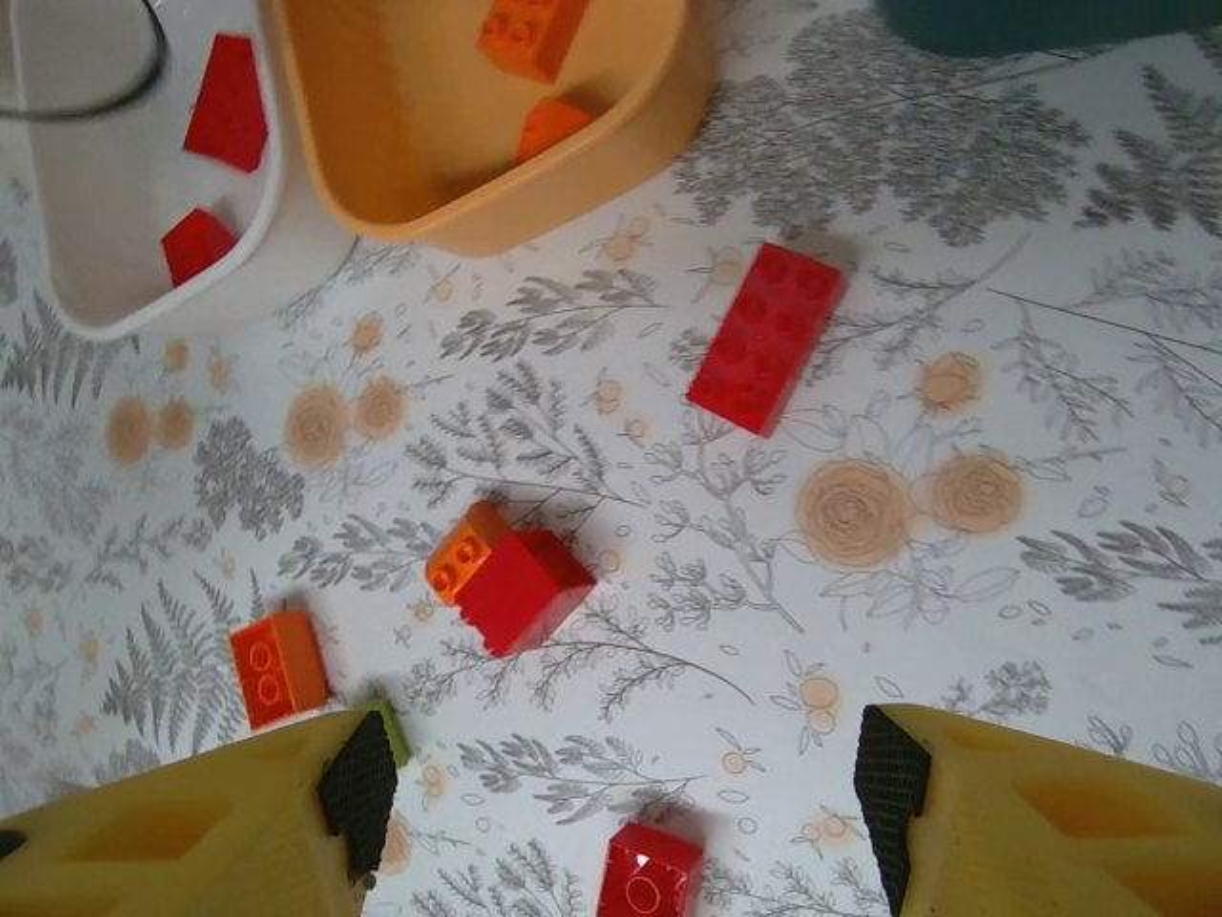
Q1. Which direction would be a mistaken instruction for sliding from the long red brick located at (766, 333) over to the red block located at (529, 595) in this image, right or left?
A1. right

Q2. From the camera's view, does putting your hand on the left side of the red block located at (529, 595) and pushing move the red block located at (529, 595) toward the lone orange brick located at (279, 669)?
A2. no

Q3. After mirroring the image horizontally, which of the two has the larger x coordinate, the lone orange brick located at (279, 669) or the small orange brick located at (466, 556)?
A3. the lone orange brick

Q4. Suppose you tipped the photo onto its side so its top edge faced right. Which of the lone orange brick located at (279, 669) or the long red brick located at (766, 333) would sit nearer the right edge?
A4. the long red brick

